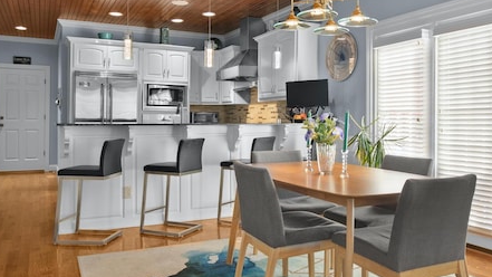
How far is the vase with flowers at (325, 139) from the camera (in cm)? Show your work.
Edges: (320, 113), (330, 173)
Real span ≈ 38.8 cm
Apparent span = √((330 − 320)² + (173 − 113)²) = 61 px
Focal length ≈ 480 px
Distance from the camera = focal length × real span / apparent span = 480 × 38.8 / 61 = 305.3 cm
